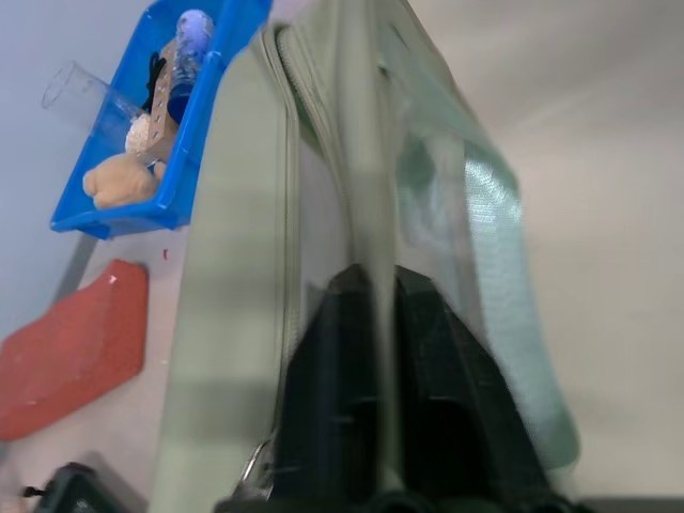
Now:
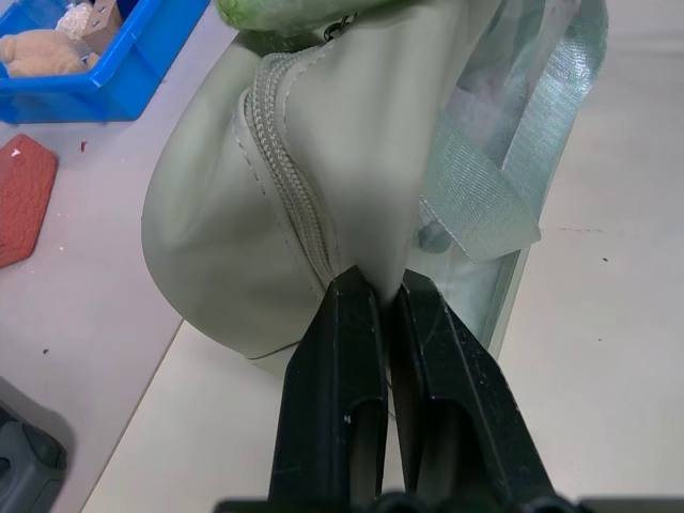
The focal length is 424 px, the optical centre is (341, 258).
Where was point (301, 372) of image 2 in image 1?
on the gripper
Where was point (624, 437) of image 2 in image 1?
out of view
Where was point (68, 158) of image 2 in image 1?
[156, 268]
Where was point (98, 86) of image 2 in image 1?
[164, 207]
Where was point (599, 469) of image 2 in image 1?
out of view
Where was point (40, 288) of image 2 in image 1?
[153, 403]
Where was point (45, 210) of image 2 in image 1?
[145, 323]
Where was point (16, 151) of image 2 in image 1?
[113, 277]
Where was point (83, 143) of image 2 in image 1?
[165, 251]
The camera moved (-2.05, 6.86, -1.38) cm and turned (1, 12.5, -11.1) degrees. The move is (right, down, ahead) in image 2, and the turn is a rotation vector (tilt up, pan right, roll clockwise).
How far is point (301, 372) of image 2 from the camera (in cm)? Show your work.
In image 1: it moves with the camera, so can't triangulate
Depth by eye ≈ 6.6 cm
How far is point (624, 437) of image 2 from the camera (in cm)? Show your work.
In image 1: out of view, so can't triangulate
Depth by eye ≈ 16.9 cm
